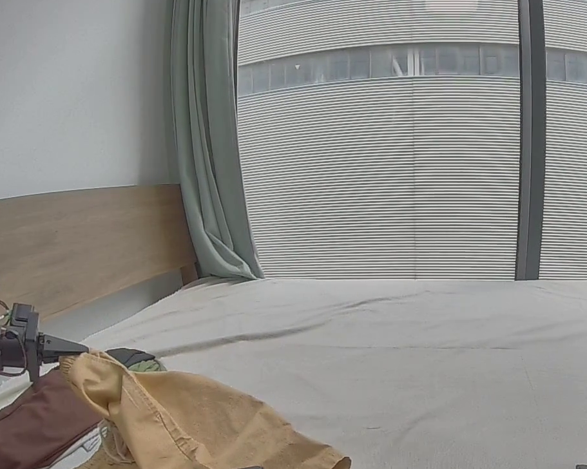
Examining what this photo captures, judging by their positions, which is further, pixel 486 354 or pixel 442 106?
pixel 442 106

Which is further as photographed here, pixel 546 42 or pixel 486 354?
pixel 546 42

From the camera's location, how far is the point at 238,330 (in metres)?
0.99

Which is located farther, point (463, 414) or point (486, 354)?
point (486, 354)

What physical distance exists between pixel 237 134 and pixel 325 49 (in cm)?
56.0

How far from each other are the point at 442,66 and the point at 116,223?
4.958ft

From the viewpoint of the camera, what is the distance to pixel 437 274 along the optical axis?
4.692 ft

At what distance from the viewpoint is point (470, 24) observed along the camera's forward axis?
130.3 cm

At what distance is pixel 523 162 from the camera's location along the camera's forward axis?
121.5 centimetres

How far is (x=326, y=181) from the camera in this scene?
1.58 m

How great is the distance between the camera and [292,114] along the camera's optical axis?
1613 mm

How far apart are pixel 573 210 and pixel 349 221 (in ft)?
3.35

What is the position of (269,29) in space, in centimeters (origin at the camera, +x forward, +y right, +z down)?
(163.4, -17.6, -101.5)

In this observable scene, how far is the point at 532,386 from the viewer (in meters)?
0.46

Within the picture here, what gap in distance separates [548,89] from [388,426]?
4.807ft

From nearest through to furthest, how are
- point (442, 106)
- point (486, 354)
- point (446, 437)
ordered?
point (446, 437), point (486, 354), point (442, 106)

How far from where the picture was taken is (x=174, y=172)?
5.669 feet

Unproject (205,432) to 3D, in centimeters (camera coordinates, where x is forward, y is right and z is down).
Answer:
(44.4, -14.3, 27.1)

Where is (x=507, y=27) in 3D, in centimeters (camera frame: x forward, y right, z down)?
(124.2, 88.2, -102.6)

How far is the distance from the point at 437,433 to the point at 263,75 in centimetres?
168.1

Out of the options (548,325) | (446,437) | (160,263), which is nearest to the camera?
(446,437)

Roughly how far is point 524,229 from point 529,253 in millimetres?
111

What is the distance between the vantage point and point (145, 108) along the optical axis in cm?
161.4
